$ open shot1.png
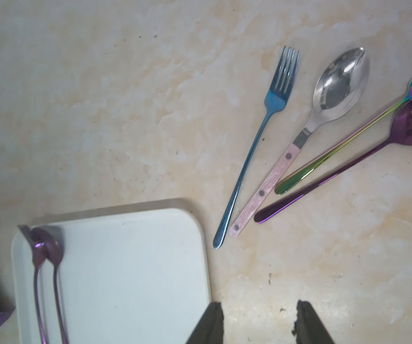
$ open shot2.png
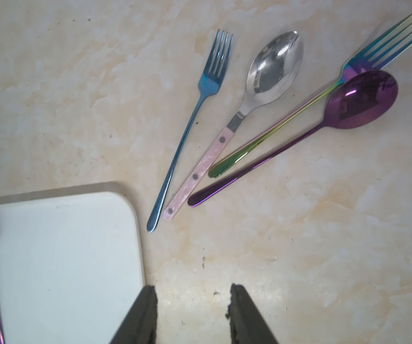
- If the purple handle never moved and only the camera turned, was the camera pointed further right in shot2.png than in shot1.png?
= yes
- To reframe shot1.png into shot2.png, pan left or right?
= right
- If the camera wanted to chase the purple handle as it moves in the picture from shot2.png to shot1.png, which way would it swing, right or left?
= right
